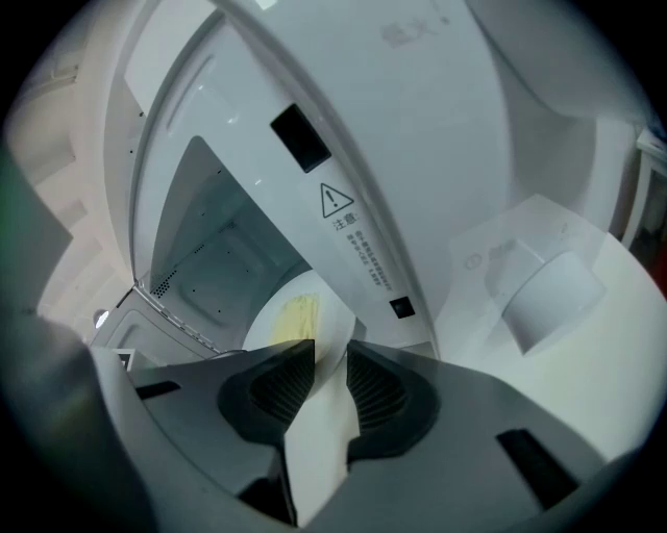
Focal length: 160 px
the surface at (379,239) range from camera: 6.6 centimeters
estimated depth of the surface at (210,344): 23.5 centimeters
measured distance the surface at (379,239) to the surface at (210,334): 33.6 centimeters
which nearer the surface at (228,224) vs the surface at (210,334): The surface at (210,334)
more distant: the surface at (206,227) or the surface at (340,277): The surface at (206,227)
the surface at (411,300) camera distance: 8.9 centimeters
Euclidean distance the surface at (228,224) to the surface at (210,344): 28.0 centimeters
